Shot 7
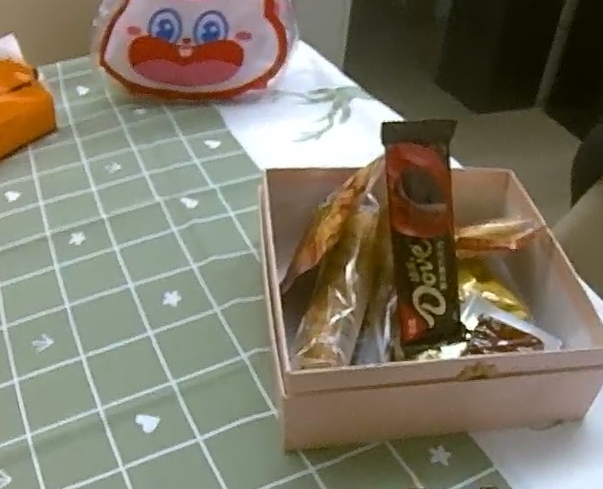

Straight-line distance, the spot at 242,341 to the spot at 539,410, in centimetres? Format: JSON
{"value_cm": 19.9}
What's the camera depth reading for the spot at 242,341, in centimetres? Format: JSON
{"value_cm": 43.3}
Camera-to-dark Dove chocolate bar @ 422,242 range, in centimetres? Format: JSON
{"value_cm": 38.6}
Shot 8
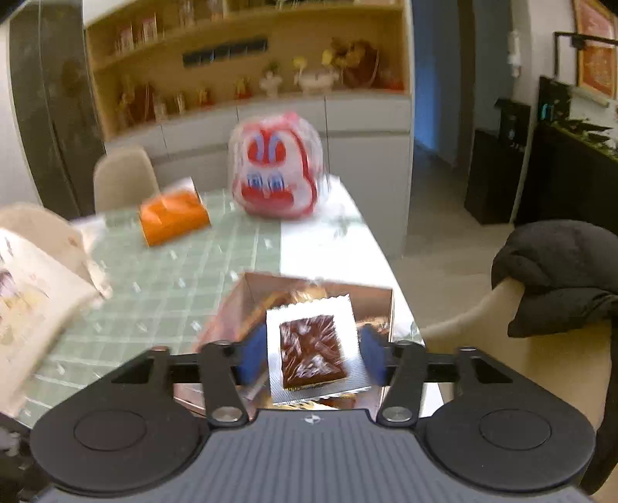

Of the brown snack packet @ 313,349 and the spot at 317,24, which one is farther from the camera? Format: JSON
{"value": "spot at 317,24"}
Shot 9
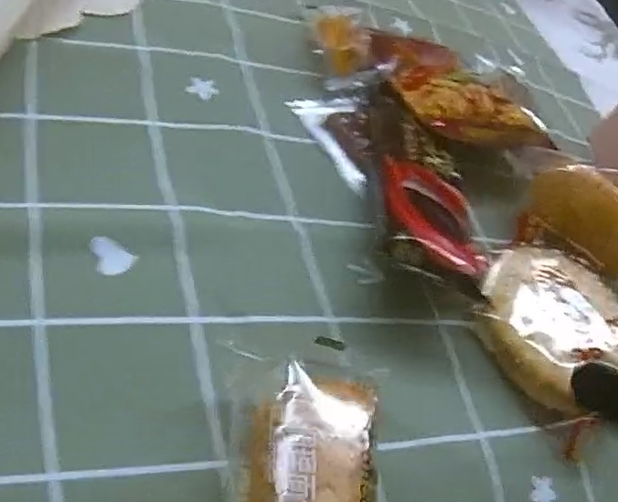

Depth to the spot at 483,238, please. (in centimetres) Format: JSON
{"value_cm": 31.5}
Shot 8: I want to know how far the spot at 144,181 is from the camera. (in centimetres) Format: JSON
{"value_cm": 123.0}
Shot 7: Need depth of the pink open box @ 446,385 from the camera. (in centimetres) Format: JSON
{"value_cm": 34.3}
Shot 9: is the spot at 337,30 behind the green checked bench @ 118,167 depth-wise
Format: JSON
{"value": true}
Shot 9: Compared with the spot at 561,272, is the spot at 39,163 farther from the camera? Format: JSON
{"value": false}
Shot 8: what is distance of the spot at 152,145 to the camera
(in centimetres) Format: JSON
{"value_cm": 126.4}
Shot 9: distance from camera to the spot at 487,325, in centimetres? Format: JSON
{"value_cm": 26.1}
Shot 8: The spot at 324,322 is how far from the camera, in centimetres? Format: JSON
{"value_cm": 14.4}
